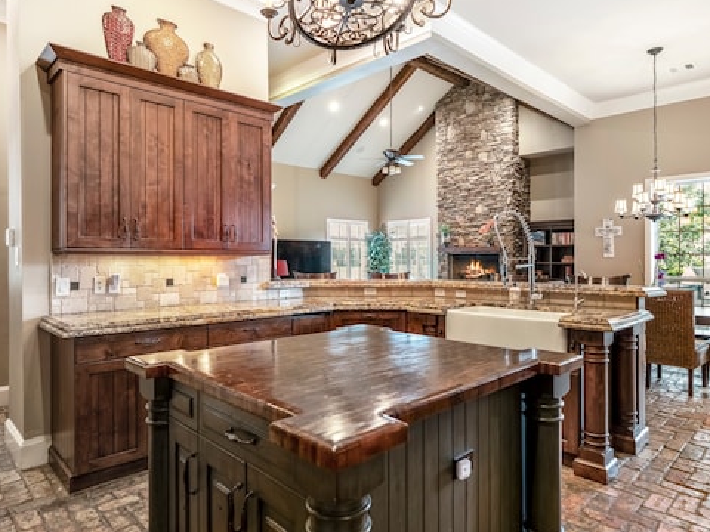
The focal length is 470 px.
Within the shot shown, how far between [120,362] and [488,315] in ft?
7.68

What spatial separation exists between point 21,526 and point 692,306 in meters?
4.83

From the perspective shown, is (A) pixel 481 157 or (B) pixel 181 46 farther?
(A) pixel 481 157

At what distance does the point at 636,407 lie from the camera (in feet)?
9.91

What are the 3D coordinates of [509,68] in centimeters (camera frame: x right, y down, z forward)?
(181, -230, 547)

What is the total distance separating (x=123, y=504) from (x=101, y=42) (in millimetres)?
2983

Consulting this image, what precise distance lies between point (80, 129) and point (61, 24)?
0.82m

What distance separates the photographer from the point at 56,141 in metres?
3.02

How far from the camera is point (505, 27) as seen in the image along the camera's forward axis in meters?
4.86

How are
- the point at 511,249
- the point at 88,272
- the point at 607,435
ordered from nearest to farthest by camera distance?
the point at 607,435
the point at 88,272
the point at 511,249

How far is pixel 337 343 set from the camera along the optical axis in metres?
2.07

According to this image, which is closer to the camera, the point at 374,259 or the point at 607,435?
the point at 607,435

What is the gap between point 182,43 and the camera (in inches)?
138

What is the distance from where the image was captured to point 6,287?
14.6ft

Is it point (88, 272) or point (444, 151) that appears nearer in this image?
point (88, 272)

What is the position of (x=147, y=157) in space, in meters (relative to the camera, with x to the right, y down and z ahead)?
(-1.40, -0.73, 3.24)

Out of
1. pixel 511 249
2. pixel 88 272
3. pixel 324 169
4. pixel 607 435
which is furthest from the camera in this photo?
pixel 324 169

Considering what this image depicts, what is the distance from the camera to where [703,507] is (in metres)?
2.32

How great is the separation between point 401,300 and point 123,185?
241 centimetres

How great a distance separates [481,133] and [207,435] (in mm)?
8828

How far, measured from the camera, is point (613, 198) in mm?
6941

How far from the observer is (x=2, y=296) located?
444cm

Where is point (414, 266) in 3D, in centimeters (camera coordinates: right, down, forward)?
(141, 3, 1088)
